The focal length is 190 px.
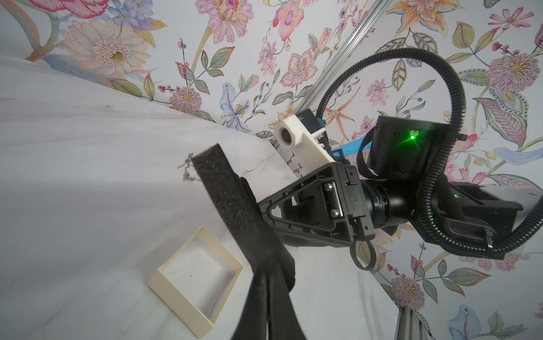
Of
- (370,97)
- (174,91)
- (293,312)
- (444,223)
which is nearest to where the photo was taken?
(293,312)

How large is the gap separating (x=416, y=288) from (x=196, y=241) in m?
0.673

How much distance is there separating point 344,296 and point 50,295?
0.469 meters

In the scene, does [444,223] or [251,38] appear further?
[251,38]

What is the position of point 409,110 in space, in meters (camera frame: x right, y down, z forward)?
(0.470, -0.173, 0.636)

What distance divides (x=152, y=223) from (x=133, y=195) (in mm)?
53

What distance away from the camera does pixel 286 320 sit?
0.201 ft

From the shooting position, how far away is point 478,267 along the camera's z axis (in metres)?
0.511

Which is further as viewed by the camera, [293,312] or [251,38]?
[251,38]

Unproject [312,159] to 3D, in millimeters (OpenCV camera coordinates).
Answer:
(47, -7, 207)

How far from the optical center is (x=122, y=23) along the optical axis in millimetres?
383

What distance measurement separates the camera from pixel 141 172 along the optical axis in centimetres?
31.8

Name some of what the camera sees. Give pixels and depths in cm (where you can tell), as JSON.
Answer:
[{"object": "necklace", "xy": [188, 170]}, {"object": "jewelry box", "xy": [164, 282], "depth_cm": 20.4}]

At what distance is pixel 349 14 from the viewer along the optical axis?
0.687m

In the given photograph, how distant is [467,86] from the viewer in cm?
55.3

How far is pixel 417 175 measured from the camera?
0.609ft

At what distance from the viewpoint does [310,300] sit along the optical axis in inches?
13.84

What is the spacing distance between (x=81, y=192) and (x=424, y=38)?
942 millimetres
